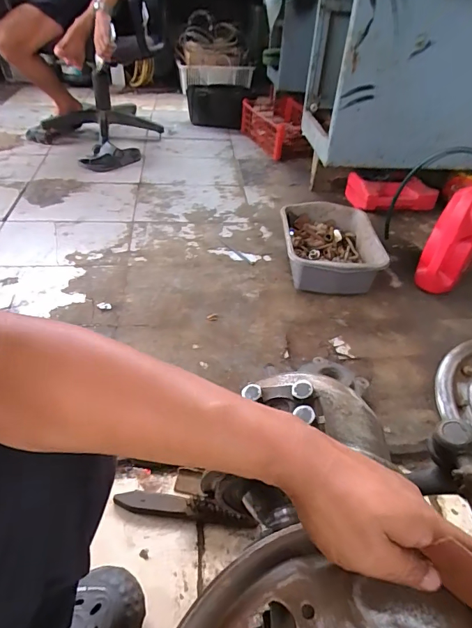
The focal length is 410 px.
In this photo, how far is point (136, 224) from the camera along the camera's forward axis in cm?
128.7

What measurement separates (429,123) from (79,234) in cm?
105.7

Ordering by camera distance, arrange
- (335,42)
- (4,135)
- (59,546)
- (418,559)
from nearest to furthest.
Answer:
1. (418,559)
2. (59,546)
3. (335,42)
4. (4,135)

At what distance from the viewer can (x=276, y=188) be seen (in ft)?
4.969

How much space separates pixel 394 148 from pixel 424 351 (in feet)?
2.093

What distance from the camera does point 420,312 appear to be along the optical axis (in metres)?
1.064

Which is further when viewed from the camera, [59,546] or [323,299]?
[323,299]

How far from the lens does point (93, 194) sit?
1.388m

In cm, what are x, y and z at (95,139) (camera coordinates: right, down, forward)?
(-56.1, -70.0, 164.4)

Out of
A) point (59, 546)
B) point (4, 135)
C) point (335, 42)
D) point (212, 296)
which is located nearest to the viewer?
point (59, 546)

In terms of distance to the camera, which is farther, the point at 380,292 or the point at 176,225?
the point at 176,225

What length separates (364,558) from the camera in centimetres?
23.7

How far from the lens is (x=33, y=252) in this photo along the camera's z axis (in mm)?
1128

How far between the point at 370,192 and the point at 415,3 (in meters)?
0.516

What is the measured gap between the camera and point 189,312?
1015 millimetres

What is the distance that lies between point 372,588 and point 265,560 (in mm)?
75

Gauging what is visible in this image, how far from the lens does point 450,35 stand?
3.169 ft

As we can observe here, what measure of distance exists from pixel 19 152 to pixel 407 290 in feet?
4.659

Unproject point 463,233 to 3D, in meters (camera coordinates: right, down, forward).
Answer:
(0.542, -0.191, 0.981)

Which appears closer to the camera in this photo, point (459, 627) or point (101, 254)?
point (459, 627)

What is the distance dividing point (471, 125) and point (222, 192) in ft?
2.602

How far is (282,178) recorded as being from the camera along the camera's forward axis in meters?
1.557

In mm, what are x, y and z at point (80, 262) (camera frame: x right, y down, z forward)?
(-427, -142, 1129)
